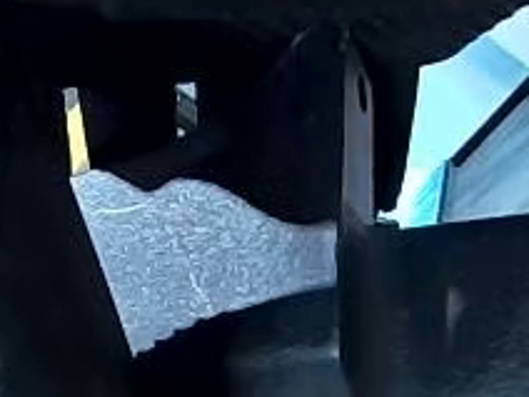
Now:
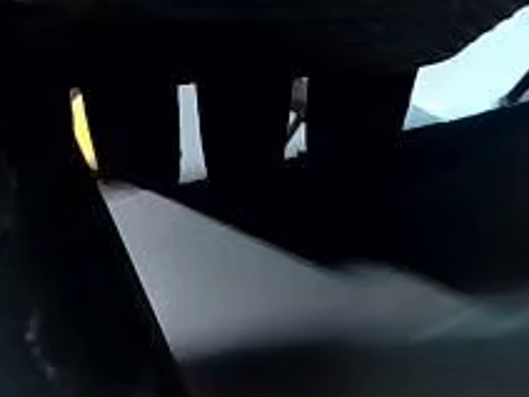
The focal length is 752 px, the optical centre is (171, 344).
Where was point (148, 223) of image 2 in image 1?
hidden
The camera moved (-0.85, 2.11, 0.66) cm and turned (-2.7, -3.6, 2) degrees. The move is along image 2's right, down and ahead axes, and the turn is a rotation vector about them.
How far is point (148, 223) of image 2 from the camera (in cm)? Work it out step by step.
In image 1: hidden, so can't triangulate
Depth by eye ≈ 10.6 cm
